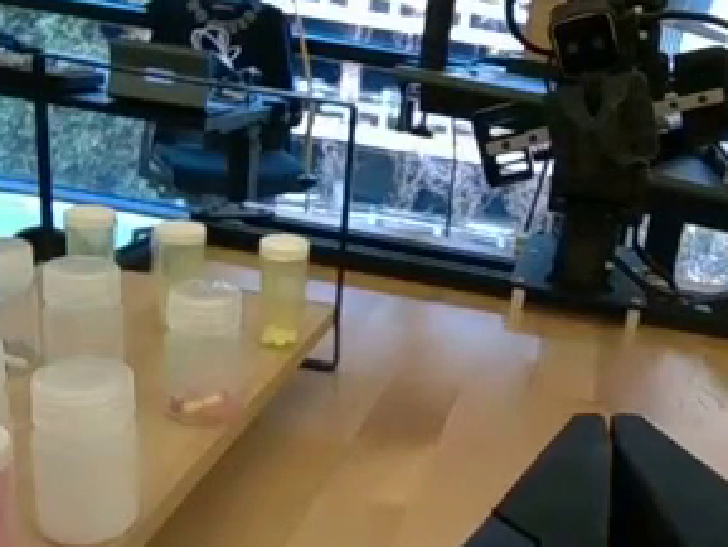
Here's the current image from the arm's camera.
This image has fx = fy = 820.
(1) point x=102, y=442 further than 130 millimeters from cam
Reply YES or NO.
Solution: YES
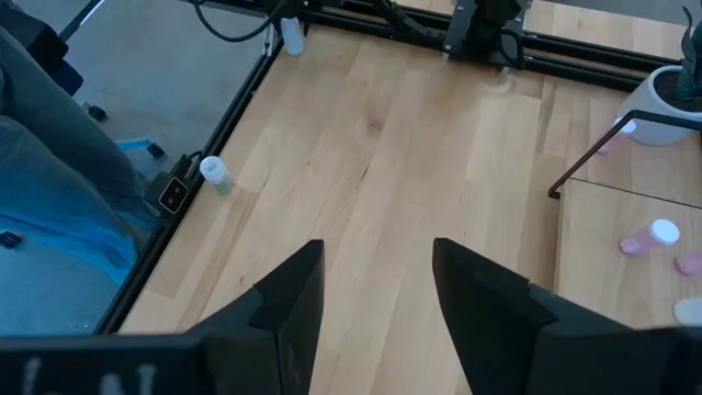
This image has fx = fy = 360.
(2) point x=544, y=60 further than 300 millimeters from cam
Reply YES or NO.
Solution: YES
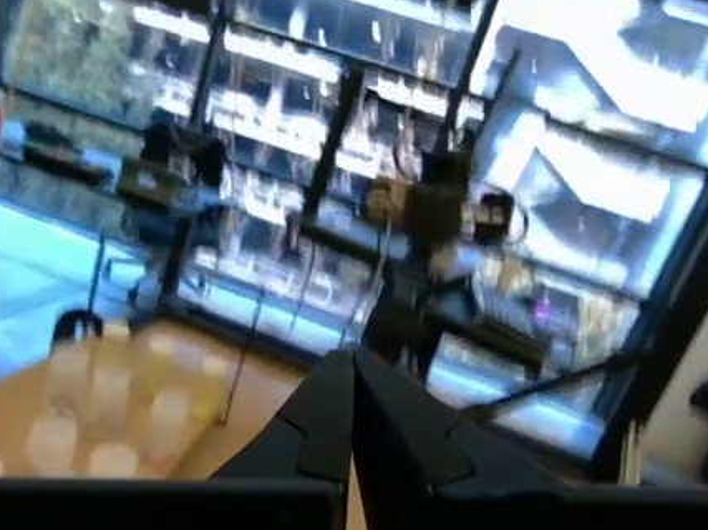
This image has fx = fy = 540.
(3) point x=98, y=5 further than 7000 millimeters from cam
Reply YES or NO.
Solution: NO
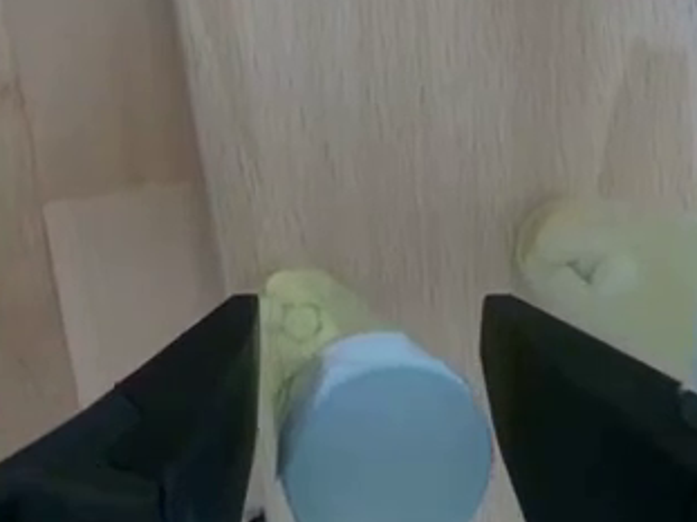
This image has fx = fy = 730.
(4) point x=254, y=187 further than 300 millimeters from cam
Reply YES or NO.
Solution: NO
